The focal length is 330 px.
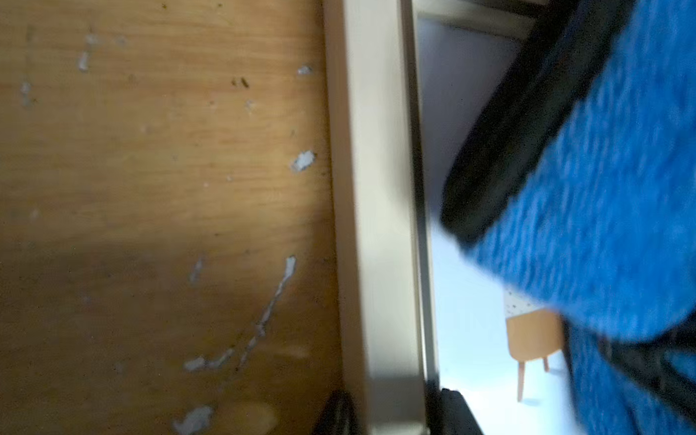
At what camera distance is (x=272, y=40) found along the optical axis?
97mm

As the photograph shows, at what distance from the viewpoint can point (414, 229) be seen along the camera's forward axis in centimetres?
9.1

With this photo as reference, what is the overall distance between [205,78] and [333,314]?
70 millimetres

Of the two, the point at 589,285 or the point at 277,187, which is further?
the point at 277,187

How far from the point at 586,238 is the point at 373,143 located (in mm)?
53

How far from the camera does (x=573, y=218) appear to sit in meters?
0.064

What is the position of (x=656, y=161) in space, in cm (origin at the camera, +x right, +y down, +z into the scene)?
(6.1, -1.0, 5.9)

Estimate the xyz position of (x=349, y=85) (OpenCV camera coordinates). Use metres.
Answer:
(0.001, -0.032, 0.086)

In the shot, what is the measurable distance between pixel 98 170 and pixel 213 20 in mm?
46

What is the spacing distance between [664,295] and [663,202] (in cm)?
2.1

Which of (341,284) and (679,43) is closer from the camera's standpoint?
(679,43)

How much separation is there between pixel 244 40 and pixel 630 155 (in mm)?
97

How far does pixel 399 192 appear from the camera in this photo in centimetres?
8.9

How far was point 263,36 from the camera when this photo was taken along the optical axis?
9.6 centimetres

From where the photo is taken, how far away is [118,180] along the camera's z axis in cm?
8.7

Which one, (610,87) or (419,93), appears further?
(419,93)

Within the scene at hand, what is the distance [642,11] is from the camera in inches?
2.24

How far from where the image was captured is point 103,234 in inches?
3.39

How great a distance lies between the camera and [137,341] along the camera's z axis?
87 millimetres

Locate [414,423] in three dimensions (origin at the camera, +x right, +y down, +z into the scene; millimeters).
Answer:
(17, 49, 83)
